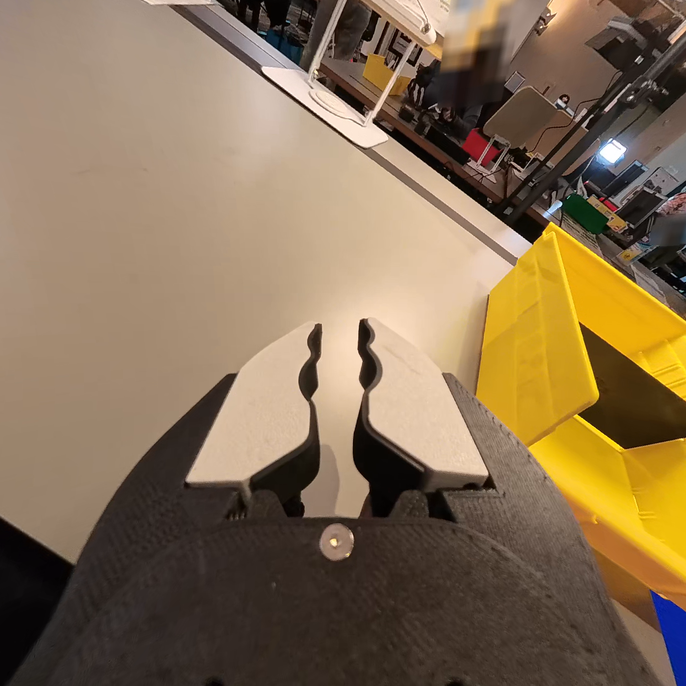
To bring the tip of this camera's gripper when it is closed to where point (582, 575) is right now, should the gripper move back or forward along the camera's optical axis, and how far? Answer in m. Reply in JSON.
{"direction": "back", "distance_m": 0.095}

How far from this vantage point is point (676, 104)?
4394 mm

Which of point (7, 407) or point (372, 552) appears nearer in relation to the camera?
point (372, 552)

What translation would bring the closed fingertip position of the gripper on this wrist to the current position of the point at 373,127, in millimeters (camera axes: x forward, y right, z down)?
(458, 66, -442)

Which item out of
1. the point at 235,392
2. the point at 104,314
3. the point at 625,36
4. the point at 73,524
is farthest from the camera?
the point at 625,36

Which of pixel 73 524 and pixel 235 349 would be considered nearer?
pixel 73 524

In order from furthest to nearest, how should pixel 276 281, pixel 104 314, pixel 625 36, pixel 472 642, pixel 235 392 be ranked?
pixel 625 36 > pixel 276 281 > pixel 104 314 > pixel 235 392 > pixel 472 642

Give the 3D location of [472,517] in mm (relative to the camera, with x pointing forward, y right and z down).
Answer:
(57, 26, 34)

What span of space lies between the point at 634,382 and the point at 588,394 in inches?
7.34

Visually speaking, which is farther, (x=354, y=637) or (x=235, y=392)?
(x=235, y=392)

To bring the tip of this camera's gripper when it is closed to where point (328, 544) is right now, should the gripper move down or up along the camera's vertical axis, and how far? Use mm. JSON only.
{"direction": "down", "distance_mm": 45}

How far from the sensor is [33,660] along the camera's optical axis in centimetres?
4.1

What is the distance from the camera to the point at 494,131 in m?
1.485

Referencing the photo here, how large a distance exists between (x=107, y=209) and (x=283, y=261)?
0.127 m

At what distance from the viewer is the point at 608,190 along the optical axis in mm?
2846

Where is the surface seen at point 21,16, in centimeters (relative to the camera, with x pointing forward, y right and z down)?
(28.5, -31.8, -32.4)

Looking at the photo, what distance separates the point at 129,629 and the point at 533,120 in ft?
6.856

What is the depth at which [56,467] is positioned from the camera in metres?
0.121

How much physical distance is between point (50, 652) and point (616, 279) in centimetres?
47.9

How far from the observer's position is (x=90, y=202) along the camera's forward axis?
0.659 feet

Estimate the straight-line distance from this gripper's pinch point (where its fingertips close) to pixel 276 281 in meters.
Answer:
0.116

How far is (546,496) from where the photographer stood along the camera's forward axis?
0.199ft

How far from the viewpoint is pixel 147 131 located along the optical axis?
10.69 inches

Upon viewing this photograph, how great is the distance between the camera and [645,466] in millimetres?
280

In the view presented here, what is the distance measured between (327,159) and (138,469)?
456mm

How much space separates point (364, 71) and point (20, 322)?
7.322ft

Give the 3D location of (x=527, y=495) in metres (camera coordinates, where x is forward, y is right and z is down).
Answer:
(0.061, 0.039, 0.032)
